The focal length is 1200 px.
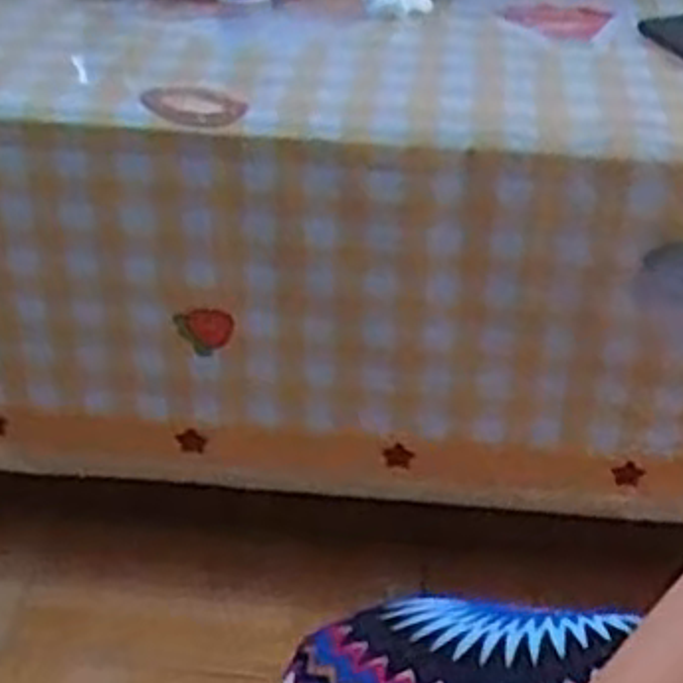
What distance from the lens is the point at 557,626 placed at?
59.0 cm

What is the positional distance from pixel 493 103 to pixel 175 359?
1.125 feet

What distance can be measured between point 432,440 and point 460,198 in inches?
9.36

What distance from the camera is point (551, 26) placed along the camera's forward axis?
108.6 centimetres

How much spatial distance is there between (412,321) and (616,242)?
0.591 ft

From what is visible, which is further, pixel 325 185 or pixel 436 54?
pixel 436 54

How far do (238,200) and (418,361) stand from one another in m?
0.214

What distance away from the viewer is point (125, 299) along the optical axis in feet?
3.288

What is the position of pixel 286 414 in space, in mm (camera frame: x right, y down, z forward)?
(-49, 65, 1066)

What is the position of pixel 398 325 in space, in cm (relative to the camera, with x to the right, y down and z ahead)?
(4.8, -1.3, 100.8)

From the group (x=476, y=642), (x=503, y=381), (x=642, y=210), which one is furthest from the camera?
(x=503, y=381)

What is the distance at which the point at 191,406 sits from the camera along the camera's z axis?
106.3 centimetres

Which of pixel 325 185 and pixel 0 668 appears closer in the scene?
pixel 325 185

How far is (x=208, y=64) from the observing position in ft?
3.287

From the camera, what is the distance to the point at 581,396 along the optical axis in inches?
40.22

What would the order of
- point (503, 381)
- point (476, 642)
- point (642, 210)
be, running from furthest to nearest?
point (503, 381) → point (642, 210) → point (476, 642)

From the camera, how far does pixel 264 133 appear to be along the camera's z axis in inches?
36.24

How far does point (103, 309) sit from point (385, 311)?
0.775 feet

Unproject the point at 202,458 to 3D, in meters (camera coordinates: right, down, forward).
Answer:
(-0.126, 0.106, 1.097)

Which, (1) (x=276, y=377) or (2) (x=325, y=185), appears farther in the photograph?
(1) (x=276, y=377)

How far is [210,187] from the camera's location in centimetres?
93.1

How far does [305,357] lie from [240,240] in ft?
0.433

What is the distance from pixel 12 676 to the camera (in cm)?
110.3
